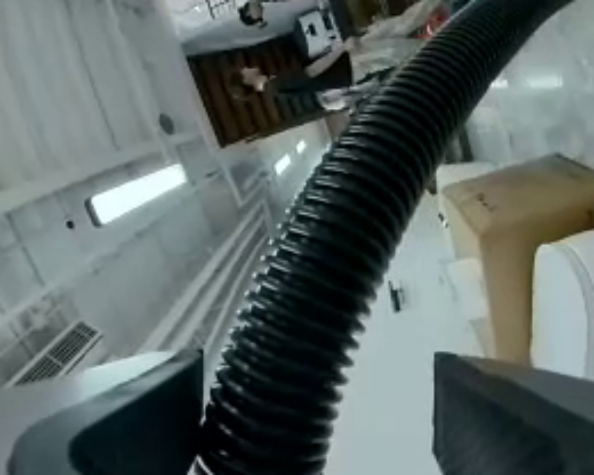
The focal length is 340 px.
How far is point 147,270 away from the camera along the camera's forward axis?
9.066 feet

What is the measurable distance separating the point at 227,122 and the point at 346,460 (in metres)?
4.037

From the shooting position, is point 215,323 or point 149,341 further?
point 215,323

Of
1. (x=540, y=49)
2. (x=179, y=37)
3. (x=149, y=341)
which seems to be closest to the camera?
(x=540, y=49)

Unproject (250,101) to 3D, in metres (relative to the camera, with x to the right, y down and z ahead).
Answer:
(-0.679, -1.917, 4.625)

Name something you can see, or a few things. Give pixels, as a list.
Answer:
- hose (352, 211)

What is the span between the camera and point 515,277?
1.213 m

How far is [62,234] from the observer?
6.661ft

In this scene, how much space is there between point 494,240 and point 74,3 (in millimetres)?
3591

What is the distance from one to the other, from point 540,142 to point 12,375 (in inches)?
121.37

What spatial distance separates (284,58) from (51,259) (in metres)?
4.509

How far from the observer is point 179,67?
353.0 cm

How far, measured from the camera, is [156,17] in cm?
333.3

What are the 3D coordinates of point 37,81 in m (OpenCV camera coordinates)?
(-1.852, -1.041, 1.955)

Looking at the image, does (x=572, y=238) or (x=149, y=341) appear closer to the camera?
(x=572, y=238)

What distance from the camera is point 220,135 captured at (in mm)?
4342

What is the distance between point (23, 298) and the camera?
62.41 inches

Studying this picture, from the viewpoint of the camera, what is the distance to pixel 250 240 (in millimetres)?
4126
